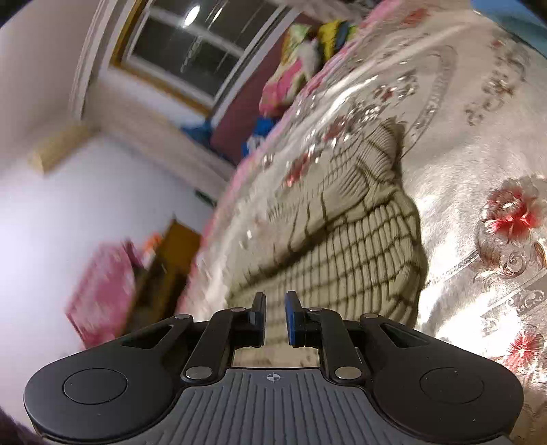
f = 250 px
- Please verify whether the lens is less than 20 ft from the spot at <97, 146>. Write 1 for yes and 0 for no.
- 1
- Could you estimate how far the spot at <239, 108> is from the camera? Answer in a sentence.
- The depth of the spot at <239, 108> is 6.8 ft.
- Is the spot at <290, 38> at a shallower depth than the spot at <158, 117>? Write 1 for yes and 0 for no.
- 1
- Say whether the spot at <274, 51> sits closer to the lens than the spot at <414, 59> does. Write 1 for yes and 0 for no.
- 0
